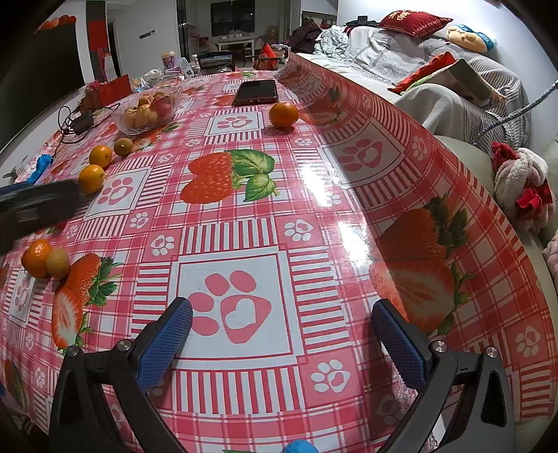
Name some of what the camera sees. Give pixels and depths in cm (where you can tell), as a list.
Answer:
- small brownish fruit (122,147): 20.3 cm
- glass bowl (148,111)
- dark phone (256,92): 32.2 cm
- lone orange (284,114): 21.9 cm
- bench (491,136)

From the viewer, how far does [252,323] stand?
107 millimetres

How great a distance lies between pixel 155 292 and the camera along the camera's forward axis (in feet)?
0.376

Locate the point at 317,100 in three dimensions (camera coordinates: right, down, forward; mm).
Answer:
(55, -212, 279)

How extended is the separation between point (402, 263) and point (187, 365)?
0.140m

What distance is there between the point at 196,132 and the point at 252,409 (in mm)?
291

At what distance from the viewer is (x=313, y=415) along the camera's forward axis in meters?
0.075

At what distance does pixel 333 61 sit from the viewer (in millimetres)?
1307

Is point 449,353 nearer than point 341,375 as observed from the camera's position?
Yes

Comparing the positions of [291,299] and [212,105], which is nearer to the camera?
[291,299]

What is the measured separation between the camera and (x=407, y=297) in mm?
111

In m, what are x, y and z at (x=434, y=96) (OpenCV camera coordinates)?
(0.460, -0.425, 0.416)

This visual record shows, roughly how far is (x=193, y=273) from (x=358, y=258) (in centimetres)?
10.4

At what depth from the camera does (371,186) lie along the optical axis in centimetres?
16.3

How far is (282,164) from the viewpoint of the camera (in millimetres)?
191

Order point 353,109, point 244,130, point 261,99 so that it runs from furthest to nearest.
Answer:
point 261,99, point 244,130, point 353,109

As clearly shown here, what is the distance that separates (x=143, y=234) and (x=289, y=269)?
113 millimetres

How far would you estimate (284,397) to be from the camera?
8.2 centimetres
